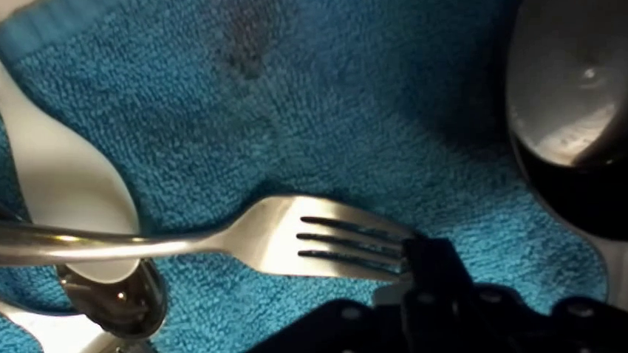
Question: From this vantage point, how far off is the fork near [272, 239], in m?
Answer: It's about 0.177 metres away.

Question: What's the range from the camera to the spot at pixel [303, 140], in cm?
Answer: Its depth is about 17.7 centimetres.

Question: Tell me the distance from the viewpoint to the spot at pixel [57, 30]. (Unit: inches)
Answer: Roughly 6.8 inches.

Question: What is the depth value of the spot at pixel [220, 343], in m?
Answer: Maybe 0.186 metres.

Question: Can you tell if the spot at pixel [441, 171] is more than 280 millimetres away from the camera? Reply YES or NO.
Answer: NO

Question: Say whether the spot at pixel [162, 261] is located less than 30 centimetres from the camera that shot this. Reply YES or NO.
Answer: YES

